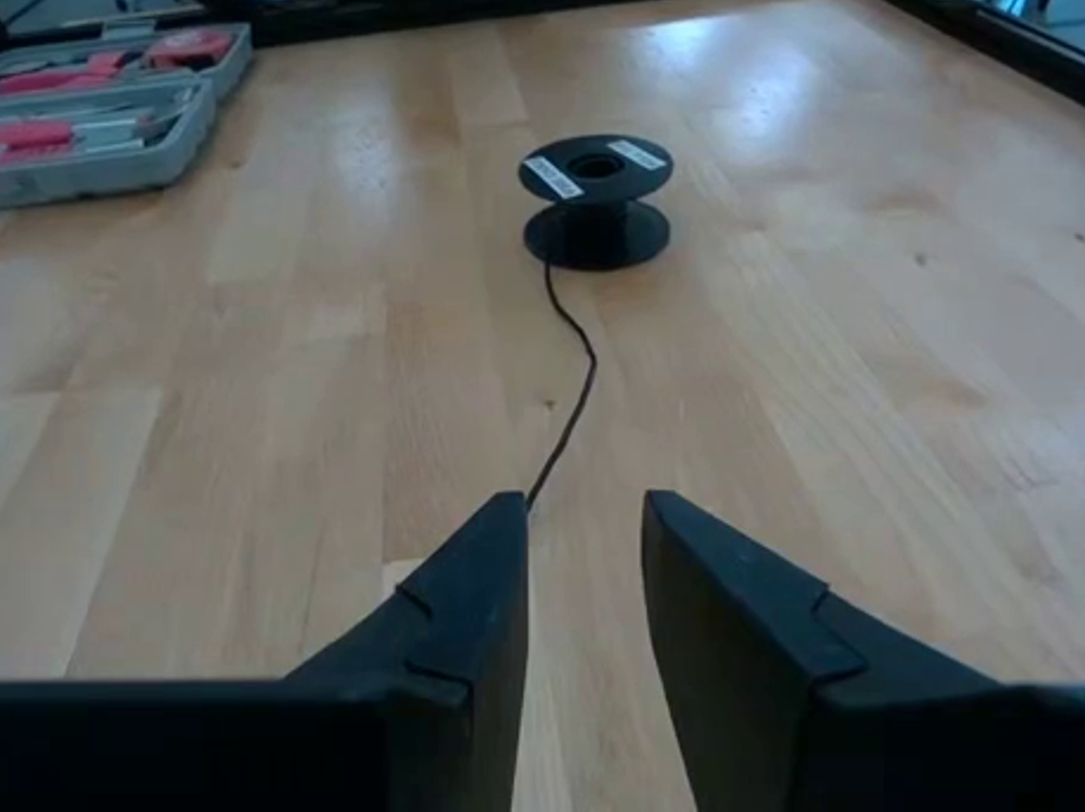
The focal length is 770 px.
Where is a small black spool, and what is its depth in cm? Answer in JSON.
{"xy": [595, 233], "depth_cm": 36.0}
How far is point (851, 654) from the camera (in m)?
0.061
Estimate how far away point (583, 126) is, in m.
0.463
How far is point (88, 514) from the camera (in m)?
0.257
